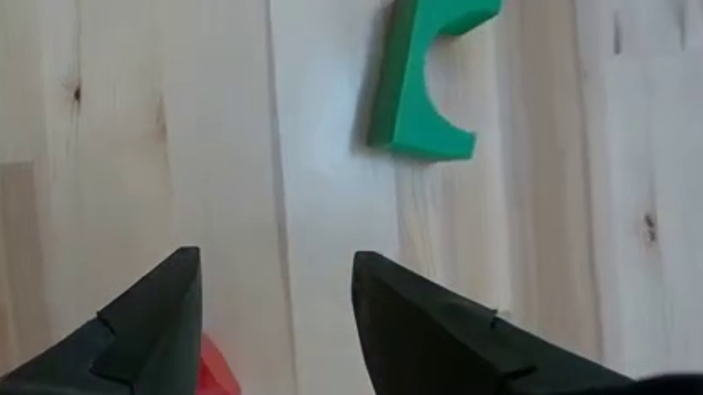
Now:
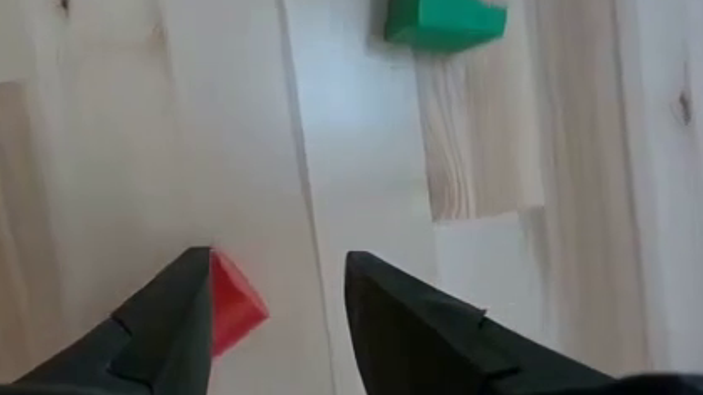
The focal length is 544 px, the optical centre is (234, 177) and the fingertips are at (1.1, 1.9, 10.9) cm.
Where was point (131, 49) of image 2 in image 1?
[134, 139]
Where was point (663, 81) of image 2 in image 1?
[630, 199]
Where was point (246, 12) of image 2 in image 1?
[241, 114]
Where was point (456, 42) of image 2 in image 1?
[431, 157]
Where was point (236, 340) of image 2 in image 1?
out of view
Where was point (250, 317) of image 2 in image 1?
out of view
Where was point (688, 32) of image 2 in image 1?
[654, 157]
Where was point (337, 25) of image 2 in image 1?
[324, 130]
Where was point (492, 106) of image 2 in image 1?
[466, 211]
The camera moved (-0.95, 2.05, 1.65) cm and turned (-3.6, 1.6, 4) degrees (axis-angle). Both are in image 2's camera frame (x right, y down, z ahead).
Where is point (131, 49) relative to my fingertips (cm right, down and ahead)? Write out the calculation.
Match in image 1: (134, 139)
Lens distortion: small
Without the rotation = (134, 139) rotated by (3.6, -1.6, -4) degrees = (114, 112)
Parallax in y = 112 - 49 = 63 px
Pixels from centre = 112 - 177 = -65 px
Depth = (focal length * move down - pixels from centre * move ahead) / parallax = (544 * 2.05 - (-65) * 1.65) / 63 = (1115.2 - (-107.25)) / 63 = 1222.45 / 63 = 19.4 cm
Right of the camera = (x - centre x) * depth / focal length = (131 - 234) * 19.4 / 544 = -3.7 cm
Down from the camera = (y - centre y) * depth / focal length = (49 - 177) * 19.4 / 544 = -4.6 cm
Offset = (right, down, depth) - fingertips = (-3.7, -4.6, 19.4) - (1.1, 1.9, 10.9) = (-4.8, -6.5, 8.5) cm
Between the fingers? no
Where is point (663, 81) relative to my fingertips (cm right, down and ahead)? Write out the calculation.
Match in image 1: (630, 199)
Lens distortion: small
Without the rotation = (630, 199) rotated by (3.6, -1.6, -4) degrees = (607, 138)
Parallax in y = 138 - 81 = 57 px
Pixels from centre = 138 - 177 = -39 px
Depth = (focal length * move down - pixels from centre * move ahead) / parallax = (544 * 2.05 - (-39) * 1.65) / 57 = (1115.2 - (-64.35)) / 57 = 1179.55 / 57 = 20.7 cm
Right of the camera ~ 16.6 cm
Down from the camera ~ -3.7 cm
Offset = (right, down, depth) - fingertips = (16.6, -3.7, 20.7) - (1.1, 1.9, 10.9) = (15.5, -5.6, 9.8) cm
Between the fingers? no
